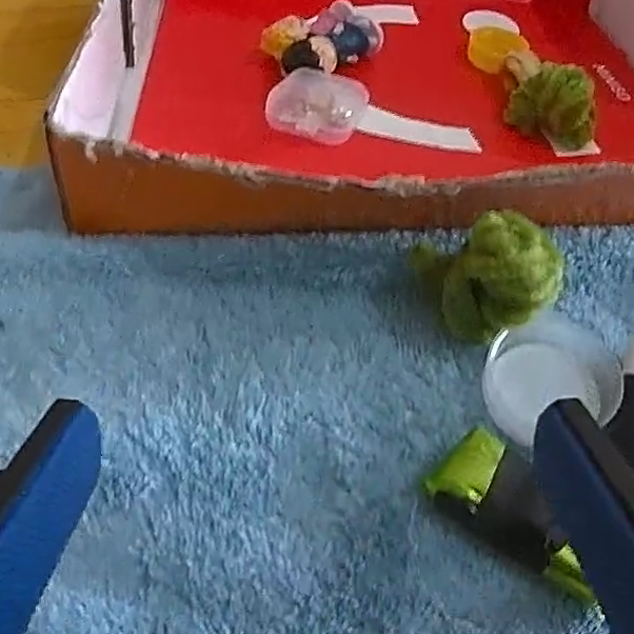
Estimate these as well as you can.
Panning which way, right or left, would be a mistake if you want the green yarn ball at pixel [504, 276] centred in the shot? Left
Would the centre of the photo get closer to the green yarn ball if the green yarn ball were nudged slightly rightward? No
